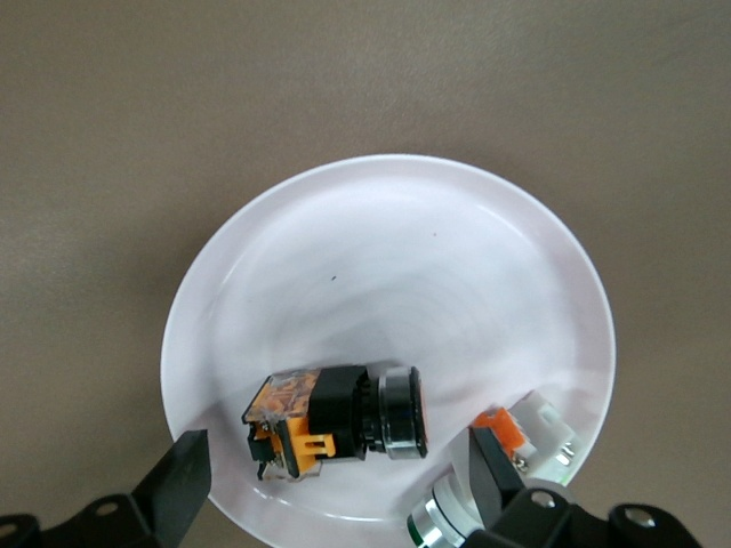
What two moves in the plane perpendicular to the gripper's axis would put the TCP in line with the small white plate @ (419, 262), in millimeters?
It's 33 mm to the right and 63 mm up in the gripper's frame.

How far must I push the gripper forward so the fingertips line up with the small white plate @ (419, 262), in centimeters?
Approx. 2.7 cm.

